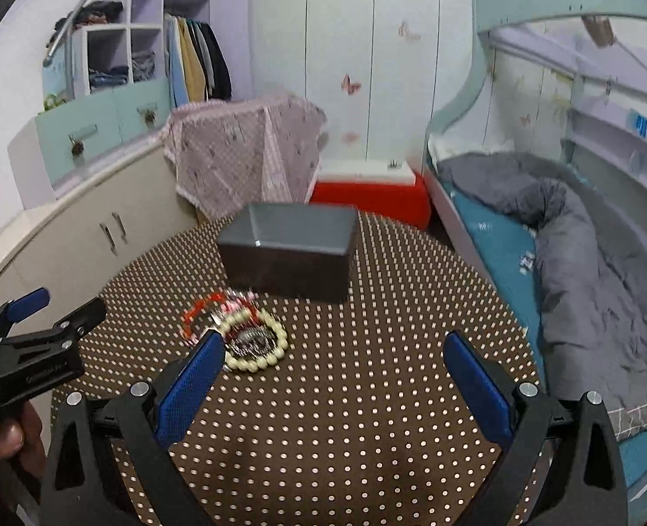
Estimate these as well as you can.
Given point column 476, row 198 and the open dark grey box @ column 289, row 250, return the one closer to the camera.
The open dark grey box @ column 289, row 250.

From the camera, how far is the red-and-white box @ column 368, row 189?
142.9 centimetres.

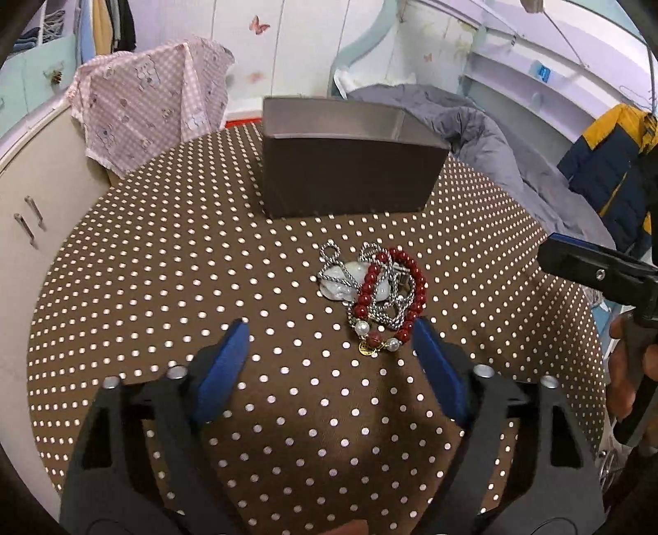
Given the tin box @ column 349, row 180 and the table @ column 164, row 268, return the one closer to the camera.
The table.

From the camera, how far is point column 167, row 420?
4.5 centimetres.

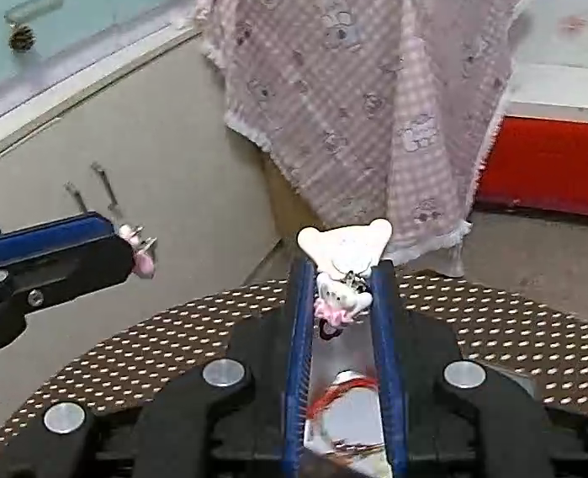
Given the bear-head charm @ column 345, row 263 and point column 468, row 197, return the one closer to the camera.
The bear-head charm @ column 345, row 263.

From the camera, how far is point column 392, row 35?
90.9 centimetres.

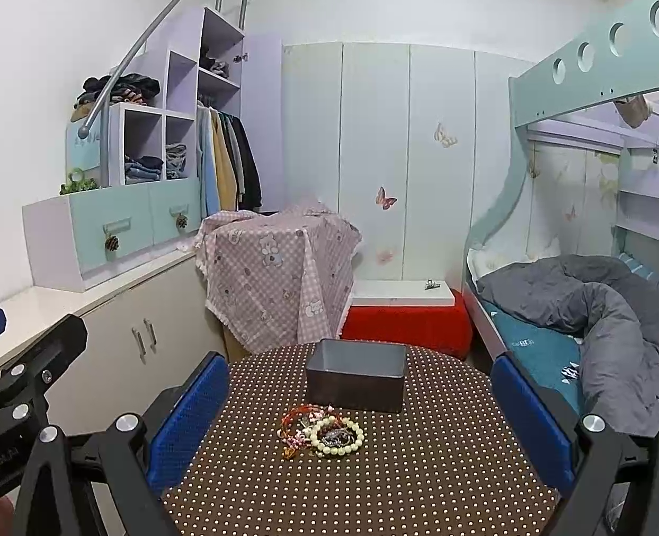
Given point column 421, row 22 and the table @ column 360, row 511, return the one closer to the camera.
The table @ column 360, row 511.

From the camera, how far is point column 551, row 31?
134.3 centimetres.

